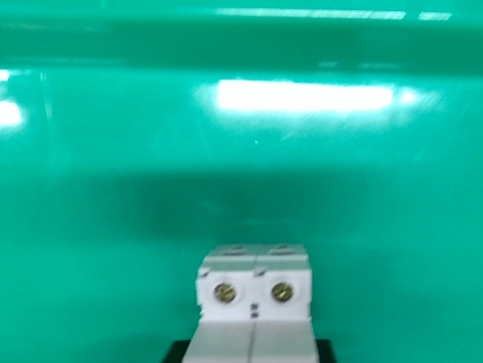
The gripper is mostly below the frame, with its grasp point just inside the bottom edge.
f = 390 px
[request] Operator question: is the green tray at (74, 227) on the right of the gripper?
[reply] No.
